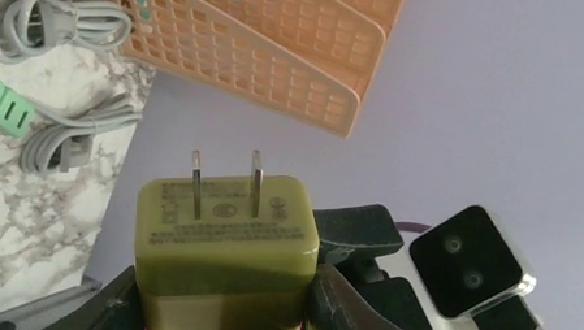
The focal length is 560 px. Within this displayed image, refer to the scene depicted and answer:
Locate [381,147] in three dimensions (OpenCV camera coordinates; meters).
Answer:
(0.119, -0.023, 0.774)

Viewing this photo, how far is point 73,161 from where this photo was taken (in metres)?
0.545

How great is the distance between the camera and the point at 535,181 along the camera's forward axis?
0.751 metres

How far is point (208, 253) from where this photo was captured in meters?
0.118

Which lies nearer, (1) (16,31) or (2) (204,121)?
(1) (16,31)

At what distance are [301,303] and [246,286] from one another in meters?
0.014

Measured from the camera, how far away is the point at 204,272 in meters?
0.120

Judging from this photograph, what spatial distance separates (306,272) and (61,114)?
1.633ft

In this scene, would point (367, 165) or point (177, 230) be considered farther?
point (367, 165)

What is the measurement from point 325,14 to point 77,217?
380 mm

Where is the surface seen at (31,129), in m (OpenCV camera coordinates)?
(-0.244, -0.034, 0.514)

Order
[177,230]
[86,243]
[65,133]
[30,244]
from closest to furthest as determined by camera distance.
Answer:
[177,230]
[65,133]
[30,244]
[86,243]

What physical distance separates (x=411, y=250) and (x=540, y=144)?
1.813ft

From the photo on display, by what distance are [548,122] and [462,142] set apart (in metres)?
0.109

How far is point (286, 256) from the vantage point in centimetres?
12.1

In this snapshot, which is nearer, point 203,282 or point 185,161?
point 203,282

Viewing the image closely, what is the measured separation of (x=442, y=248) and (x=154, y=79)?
632 millimetres

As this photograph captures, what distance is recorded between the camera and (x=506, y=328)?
24.5 centimetres

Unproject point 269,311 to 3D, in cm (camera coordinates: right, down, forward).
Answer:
(-0.5, 3.4, 13.0)

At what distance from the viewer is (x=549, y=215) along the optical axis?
0.747 meters

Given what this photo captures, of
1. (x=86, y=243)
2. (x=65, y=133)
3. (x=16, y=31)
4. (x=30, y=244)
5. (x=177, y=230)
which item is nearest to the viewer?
(x=177, y=230)

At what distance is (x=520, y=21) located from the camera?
0.763m

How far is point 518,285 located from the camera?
242 millimetres
